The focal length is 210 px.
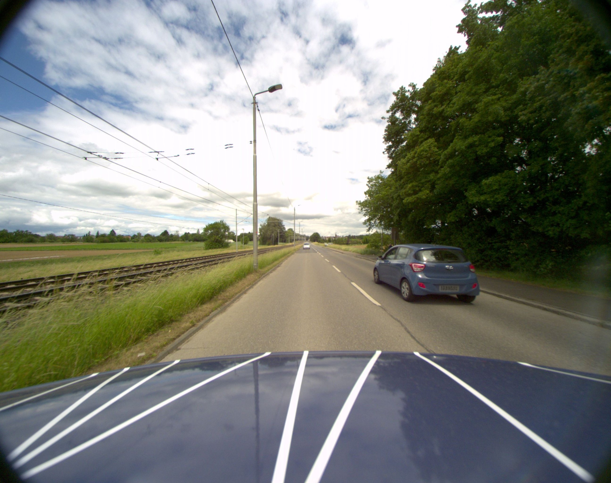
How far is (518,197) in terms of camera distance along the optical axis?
8.36 metres

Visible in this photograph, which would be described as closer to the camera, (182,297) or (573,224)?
(182,297)

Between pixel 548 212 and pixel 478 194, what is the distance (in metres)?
2.25

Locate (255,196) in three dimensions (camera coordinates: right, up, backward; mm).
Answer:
(-2449, 2247, -10222)

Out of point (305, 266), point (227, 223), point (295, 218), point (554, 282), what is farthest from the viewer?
point (227, 223)

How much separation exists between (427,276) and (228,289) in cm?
602

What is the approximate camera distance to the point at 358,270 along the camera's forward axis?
1239 cm

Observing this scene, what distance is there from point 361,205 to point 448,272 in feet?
66.7

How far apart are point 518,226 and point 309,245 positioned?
45584 millimetres

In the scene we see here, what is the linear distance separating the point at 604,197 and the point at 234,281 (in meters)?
11.6

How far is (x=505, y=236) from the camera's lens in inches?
437

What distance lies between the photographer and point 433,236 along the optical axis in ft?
64.7

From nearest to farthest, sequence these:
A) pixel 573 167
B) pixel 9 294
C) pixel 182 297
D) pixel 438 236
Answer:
pixel 182 297 < pixel 573 167 < pixel 9 294 < pixel 438 236

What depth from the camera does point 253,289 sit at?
26.4ft

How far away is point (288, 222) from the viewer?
42685mm

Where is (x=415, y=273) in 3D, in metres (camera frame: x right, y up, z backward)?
(2.53, -0.68, -4.99)

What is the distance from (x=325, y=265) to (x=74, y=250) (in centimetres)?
9385

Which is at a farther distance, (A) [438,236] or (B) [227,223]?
(B) [227,223]

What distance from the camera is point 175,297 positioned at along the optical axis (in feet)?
13.9

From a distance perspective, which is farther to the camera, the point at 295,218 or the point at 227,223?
the point at 227,223

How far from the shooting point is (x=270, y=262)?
14997 mm

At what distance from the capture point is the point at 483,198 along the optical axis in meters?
9.18

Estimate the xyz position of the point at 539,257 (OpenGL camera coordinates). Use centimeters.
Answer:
(980, -58, -903)
